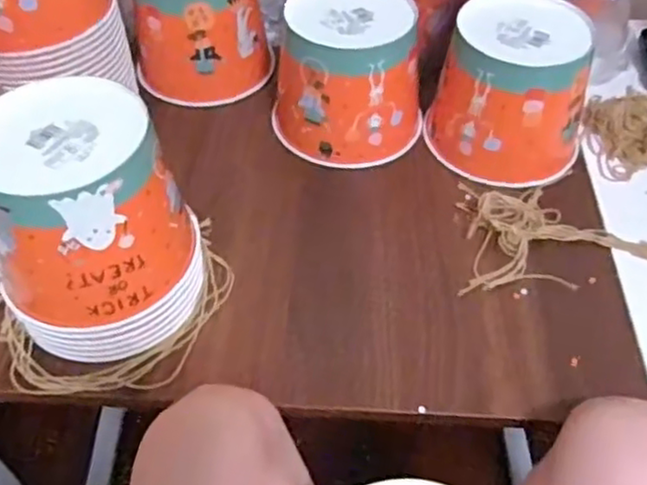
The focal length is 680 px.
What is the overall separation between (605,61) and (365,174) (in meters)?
0.300

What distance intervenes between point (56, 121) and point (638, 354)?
505mm

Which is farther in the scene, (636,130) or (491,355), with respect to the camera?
(636,130)

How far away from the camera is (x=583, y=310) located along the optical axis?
602 millimetres

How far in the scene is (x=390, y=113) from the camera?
690 mm

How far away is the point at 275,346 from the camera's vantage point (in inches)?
23.15

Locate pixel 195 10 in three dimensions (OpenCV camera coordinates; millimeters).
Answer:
(-137, -248, 720)

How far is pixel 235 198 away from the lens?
0.687m

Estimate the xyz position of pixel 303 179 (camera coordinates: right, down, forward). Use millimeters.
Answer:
(-22, -67, 720)

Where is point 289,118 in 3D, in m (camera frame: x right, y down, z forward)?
(-0.036, -0.132, 0.720)

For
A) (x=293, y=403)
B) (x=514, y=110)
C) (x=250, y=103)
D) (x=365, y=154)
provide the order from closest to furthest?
(x=293, y=403) < (x=514, y=110) < (x=365, y=154) < (x=250, y=103)

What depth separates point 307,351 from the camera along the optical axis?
0.586 m

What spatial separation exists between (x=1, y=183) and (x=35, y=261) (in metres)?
0.059

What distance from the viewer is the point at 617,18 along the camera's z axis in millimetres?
720

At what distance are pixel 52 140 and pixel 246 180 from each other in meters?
0.244

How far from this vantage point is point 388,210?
26.97 inches

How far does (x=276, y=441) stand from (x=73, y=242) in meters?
0.201

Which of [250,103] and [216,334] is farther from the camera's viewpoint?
[250,103]

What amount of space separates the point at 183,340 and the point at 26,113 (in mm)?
220

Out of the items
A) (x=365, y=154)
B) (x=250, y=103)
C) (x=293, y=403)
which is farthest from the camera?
(x=250, y=103)

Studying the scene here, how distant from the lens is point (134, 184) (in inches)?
18.96

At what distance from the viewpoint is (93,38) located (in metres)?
0.686

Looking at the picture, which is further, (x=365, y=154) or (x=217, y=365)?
(x=365, y=154)
